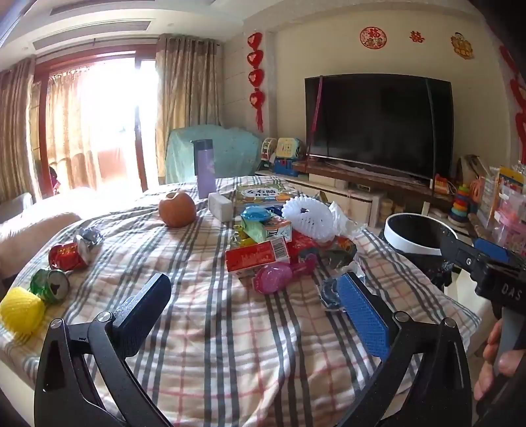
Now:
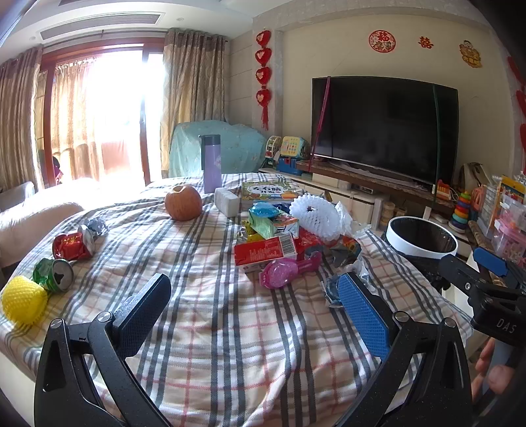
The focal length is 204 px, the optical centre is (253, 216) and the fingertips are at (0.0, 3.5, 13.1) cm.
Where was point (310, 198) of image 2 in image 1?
[302, 200]
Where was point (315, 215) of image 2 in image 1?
[308, 217]
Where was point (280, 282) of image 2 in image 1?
[274, 287]
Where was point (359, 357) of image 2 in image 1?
[356, 362]
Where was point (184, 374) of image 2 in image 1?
[178, 382]
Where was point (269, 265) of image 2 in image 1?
[262, 270]
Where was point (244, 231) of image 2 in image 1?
[237, 236]
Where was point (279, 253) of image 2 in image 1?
[271, 258]
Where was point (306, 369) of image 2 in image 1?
[300, 376]
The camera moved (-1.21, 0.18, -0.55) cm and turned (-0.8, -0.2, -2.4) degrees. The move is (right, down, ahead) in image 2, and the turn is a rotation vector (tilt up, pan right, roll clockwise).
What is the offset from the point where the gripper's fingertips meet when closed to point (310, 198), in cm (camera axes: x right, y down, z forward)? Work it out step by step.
Match in image 1: (302, 200)
Lens distortion: small
Without the rotation = (302, 200) rotated by (0.8, 0.2, 2.4) degrees = (303, 199)
Parallax in x = 303 - 310 = -7 px, too small to triangulate
Estimated depth ≈ 32.3 cm
Right of the camera ≈ 9.4 cm
Down from the camera ≈ -2.9 cm
Offset = (right, down, depth) - fingertips = (9.4, -2.9, 32.3) - (0.0, 3.5, 13.1) = (9.4, -6.4, 19.2) cm
Is that point where the fingertips would close? no
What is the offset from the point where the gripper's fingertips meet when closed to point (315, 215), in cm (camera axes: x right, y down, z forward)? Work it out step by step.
Match in image 1: (308, 217)
Lens distortion: small
Without the rotation = (308, 217) rotated by (0.8, 0.2, 2.4) degrees = (309, 216)
Parallax in x = 309 - 315 = -6 px, too small to triangulate
Estimated depth ≈ 30.7 cm
Right of the camera ≈ 9.7 cm
Down from the camera ≈ -0.1 cm
Offset = (right, down, depth) - fingertips = (9.7, -0.1, 30.7) - (0.0, 3.5, 13.1) = (9.7, -3.6, 17.6) cm
Is that point where the fingertips would close? no
